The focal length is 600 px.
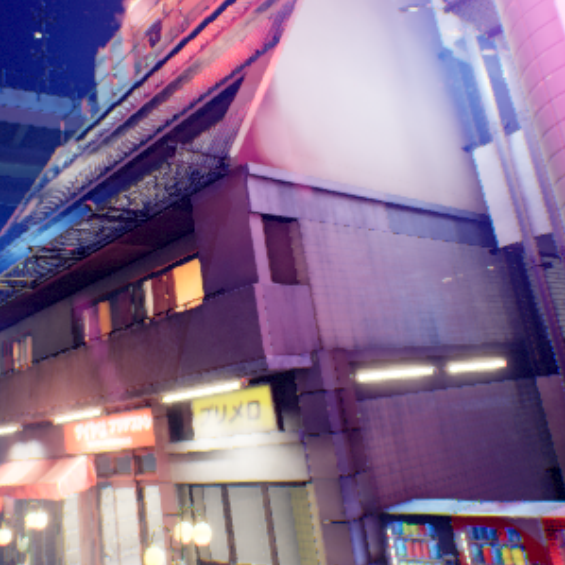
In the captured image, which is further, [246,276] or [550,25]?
[246,276]

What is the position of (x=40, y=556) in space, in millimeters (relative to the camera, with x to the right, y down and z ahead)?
(-7134, 7955, 17503)

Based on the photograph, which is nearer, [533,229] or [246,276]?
[246,276]

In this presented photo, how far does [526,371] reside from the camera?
13915 mm

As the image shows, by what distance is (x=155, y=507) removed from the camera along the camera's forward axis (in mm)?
20471

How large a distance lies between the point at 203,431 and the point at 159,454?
1491 mm

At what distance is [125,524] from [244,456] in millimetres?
11552

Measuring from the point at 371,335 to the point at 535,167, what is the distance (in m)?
4.53

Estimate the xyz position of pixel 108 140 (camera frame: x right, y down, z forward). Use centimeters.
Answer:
(-614, -500, 2031)

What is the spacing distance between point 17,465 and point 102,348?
7.10 m

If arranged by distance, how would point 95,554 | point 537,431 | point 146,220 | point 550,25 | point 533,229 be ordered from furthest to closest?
point 95,554
point 537,431
point 533,229
point 146,220
point 550,25

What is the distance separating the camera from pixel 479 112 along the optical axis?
49.9 feet

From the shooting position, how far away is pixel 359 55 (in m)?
12.6

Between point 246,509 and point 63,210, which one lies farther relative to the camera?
point 63,210

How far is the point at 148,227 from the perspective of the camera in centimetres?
1135

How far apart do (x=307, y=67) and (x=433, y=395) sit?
635 cm

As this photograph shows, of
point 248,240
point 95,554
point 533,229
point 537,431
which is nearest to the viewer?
point 248,240

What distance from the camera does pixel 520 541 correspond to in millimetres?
7851

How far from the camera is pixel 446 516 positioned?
328 inches

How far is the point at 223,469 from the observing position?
10.4m

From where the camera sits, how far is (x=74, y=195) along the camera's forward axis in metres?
17.5

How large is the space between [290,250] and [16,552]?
14.6m

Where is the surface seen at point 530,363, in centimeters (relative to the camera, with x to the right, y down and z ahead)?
(513, 165, 1371)
